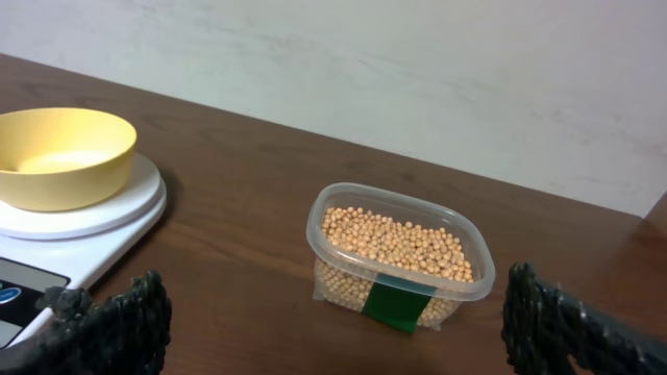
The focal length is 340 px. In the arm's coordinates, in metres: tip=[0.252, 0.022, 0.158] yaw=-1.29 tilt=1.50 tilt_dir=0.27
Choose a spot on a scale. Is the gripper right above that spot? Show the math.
Scale: pixel (60, 246)
Where the gripper would land: below the picture
Offset right in the picture ≈ -0.195 m
Offset up in the picture ≈ 0.145 m
Picture right, in the arm's axes = (cos(yaw), sin(yaw)) = (cos(-1.29), sin(-1.29)) = (0.277, -0.961)
Picture up, in the arm's axes = (-sin(yaw), cos(yaw)) = (0.961, 0.277)
Move = offset right * picture right + offset up * picture up = -0.195 * (0.277, -0.961) + 0.145 * (0.961, 0.277) = (0.085, 0.228) m
Target = tip + move = (0.252, 0.022) + (0.085, 0.228) = (0.337, 0.250) m
Distance to move = sqrt(0.085^2 + 0.228^2) = 0.243 m
Lined up (within 0.02 m)? 0.243 >= 0.02, so no
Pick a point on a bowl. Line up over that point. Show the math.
Bowl: pixel (66, 145)
Where the gripper would land: below the picture
Offset right in the picture ≈ -0.245 m
Offset up in the picture ≈ 0.236 m
Picture right, in the arm's axes = (cos(yaw), sin(yaw)) = (cos(-1.29), sin(-1.29)) = (0.277, -0.961)
Picture up, in the arm's axes = (-sin(yaw), cos(yaw)) = (0.961, 0.277)
Move = offset right * picture right + offset up * picture up = -0.245 * (0.277, -0.961) + 0.236 * (0.961, 0.277) = (0.159, 0.301) m
Target = tip + move = (0.252, 0.022) + (0.159, 0.301) = (0.411, 0.323) m
Distance to move = sqrt(0.159^2 + 0.301^2) = 0.340 m
Lined up before moving (within 0.02 m)? 0.340 >= 0.02, so no
